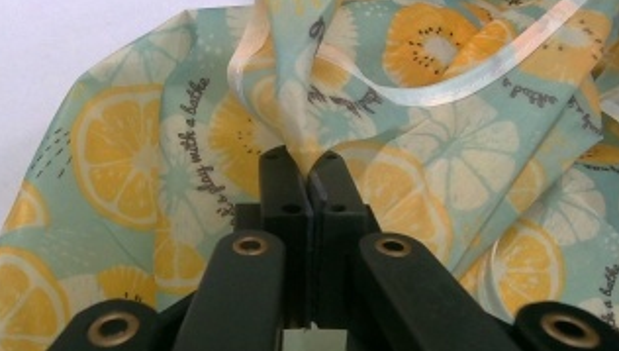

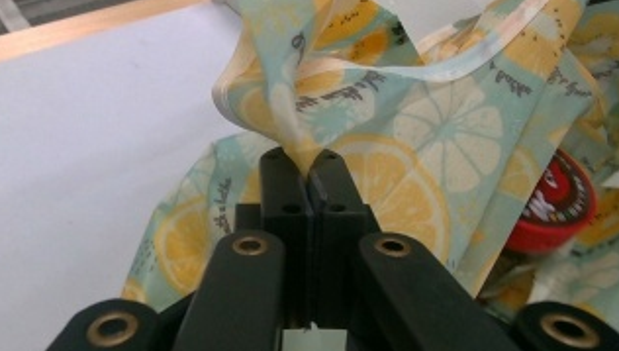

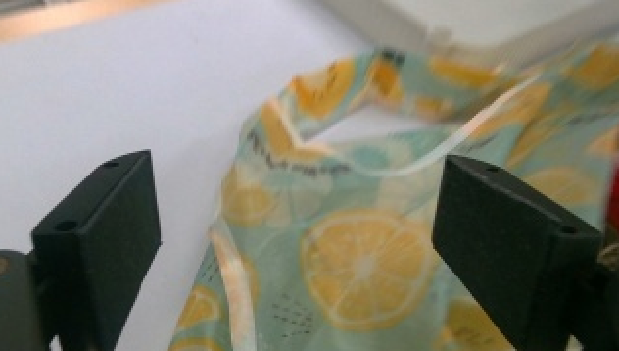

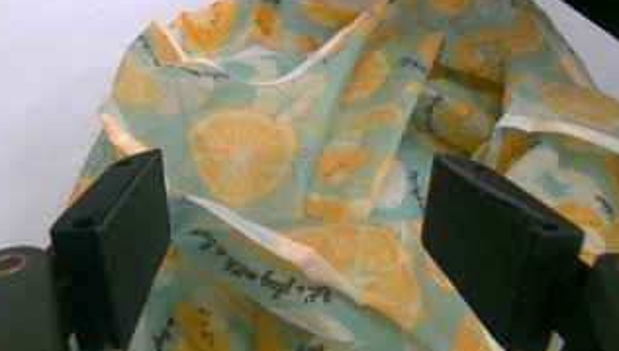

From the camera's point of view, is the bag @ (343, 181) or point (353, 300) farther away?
bag @ (343, 181)

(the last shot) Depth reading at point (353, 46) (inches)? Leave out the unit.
8.4

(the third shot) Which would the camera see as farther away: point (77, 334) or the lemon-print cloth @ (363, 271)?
lemon-print cloth @ (363, 271)

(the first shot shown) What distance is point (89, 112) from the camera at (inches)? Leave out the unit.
5.6

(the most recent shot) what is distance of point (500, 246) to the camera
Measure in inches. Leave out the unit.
3.3

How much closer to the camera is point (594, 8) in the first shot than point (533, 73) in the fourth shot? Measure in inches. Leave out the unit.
4.1

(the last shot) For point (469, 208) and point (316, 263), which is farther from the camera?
point (316, 263)

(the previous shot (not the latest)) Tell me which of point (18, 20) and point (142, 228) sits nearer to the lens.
point (142, 228)

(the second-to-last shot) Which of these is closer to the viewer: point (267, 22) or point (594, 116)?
point (594, 116)

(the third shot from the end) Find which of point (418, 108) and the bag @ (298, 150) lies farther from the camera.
point (418, 108)

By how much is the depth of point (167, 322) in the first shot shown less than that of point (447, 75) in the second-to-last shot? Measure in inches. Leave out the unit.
7.5

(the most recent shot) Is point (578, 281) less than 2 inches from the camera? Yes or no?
no

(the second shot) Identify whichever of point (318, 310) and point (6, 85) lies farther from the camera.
point (6, 85)

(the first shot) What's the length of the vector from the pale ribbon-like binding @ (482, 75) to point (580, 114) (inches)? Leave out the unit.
1.8

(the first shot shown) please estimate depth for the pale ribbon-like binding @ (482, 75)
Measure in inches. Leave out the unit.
6.1

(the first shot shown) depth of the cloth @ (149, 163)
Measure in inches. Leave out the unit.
5.9

